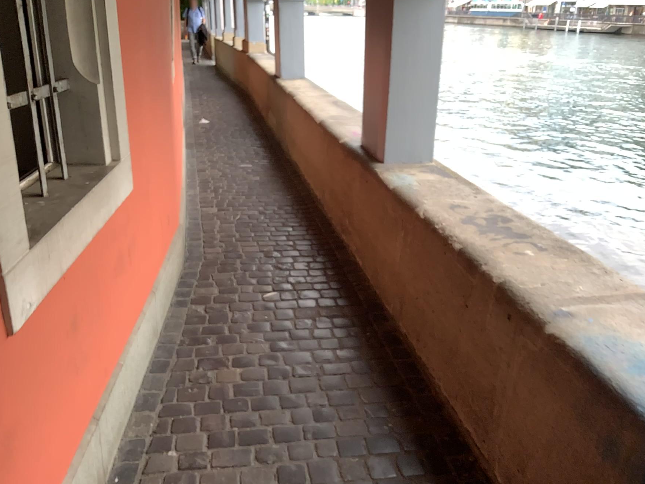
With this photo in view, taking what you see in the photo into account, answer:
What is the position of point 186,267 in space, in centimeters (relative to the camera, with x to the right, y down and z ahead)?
(-74, 14, 320)

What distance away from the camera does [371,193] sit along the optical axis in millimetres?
3079

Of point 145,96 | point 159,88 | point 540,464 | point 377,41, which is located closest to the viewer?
point 540,464

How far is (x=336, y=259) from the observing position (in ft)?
11.1

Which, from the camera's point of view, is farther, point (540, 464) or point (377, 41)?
point (377, 41)

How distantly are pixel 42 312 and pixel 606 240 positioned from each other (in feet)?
5.93

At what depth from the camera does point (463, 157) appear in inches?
119

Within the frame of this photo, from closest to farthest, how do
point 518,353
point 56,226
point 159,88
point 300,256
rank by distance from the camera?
1. point 56,226
2. point 518,353
3. point 159,88
4. point 300,256

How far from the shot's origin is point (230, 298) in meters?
2.91

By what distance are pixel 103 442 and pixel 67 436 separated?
278mm

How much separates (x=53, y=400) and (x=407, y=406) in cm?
125

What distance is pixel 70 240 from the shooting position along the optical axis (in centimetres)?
147

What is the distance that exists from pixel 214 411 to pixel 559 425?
3.81 ft

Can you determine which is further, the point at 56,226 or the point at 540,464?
the point at 540,464

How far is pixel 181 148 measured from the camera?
3384 millimetres

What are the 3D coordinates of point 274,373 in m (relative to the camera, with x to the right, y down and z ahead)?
(-0.19, 0.52, 2.34)

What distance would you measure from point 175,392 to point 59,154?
0.98 meters

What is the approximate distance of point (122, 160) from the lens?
75.6 inches

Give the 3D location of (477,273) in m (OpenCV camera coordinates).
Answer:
(0.50, 0.10, 1.93)

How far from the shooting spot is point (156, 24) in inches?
96.6

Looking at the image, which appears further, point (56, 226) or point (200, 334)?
point (200, 334)

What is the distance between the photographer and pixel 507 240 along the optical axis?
210 cm

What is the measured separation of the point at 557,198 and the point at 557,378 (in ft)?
3.88
